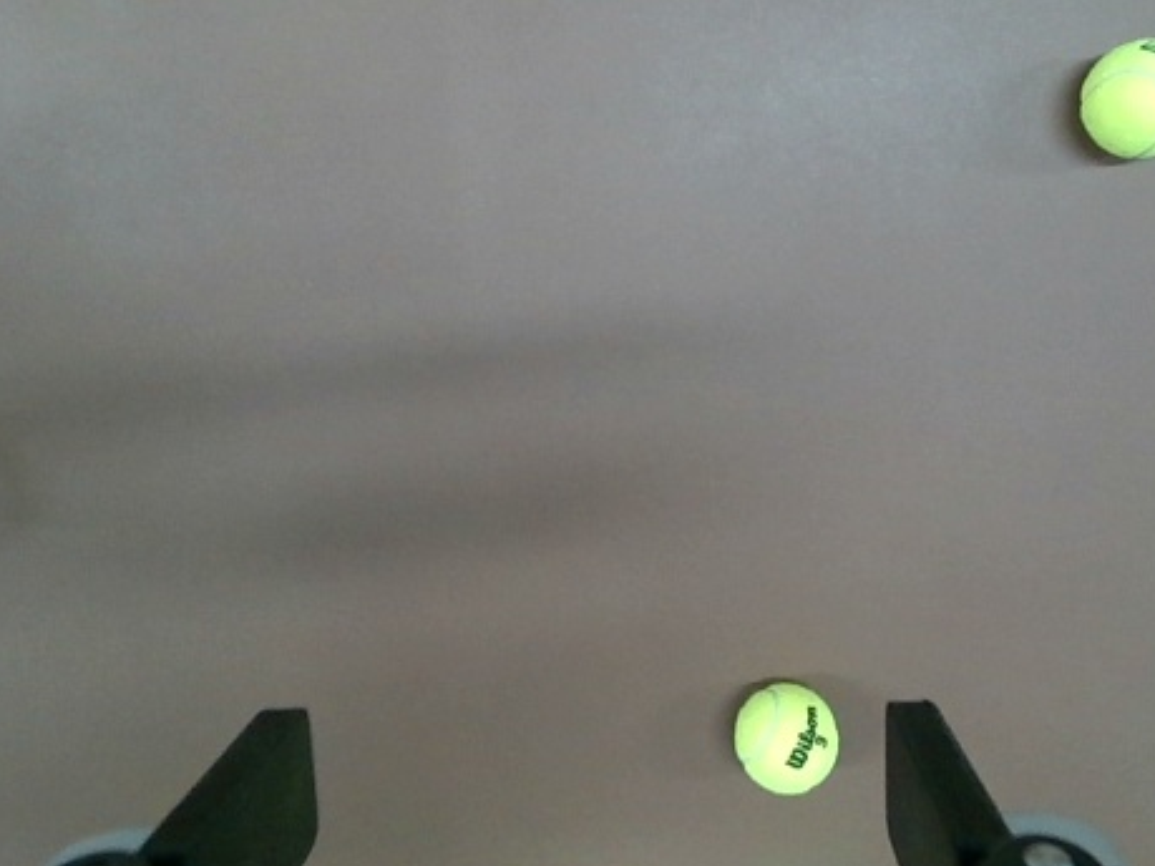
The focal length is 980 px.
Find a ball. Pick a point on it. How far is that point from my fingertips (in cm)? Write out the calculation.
Where the fingertips would meet: at (601, 718), depth ≈ 16.4 cm
Ball: at (1143, 96), depth ≈ 53.8 cm
Ahead = object depth - fingertip depth = 53.8 - 16.4 = 37.4 cm
Right of the fingertips ≈ 27.7 cm
Down from the fingertips ≈ -20.8 cm
Distance = √(ahead² + right² + down²) = √(37.4² + 27.7² + (-20.8)²) = 51.0 cm
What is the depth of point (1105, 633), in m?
0.657
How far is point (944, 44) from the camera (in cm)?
59.0
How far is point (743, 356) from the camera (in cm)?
63.1
